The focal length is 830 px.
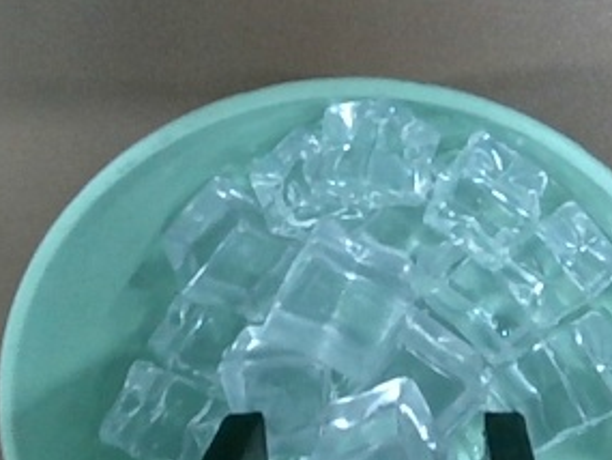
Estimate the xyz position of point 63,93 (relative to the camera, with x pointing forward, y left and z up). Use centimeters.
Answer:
(20.2, 5.6, 3.2)

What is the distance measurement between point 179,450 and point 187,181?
6.0 centimetres

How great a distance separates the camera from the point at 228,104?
139mm

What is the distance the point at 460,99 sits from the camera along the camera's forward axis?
0.438ft

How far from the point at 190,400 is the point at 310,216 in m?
0.050

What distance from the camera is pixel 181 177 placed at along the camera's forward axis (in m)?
0.172

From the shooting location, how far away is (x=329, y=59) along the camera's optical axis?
19.0cm

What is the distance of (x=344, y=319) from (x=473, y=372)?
0.097 feet

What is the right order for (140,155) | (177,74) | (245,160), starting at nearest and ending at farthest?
(140,155)
(245,160)
(177,74)

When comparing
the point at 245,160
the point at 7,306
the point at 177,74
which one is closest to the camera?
the point at 245,160

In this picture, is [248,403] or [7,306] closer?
[248,403]

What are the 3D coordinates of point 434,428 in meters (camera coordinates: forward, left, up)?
(0.174, -0.027, -0.041)

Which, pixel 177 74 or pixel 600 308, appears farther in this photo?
pixel 177 74

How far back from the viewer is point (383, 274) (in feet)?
0.578

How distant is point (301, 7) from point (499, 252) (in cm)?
7.1

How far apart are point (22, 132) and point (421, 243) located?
0.328 feet

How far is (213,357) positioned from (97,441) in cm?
2.9

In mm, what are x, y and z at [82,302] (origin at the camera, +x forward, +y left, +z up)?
(174, 43, -14)

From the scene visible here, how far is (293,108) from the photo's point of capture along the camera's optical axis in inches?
6.13

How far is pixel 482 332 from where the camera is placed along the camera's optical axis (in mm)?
179

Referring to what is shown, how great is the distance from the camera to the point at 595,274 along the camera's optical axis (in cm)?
16.2

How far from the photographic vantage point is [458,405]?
0.580ft

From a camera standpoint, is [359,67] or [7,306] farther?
[7,306]
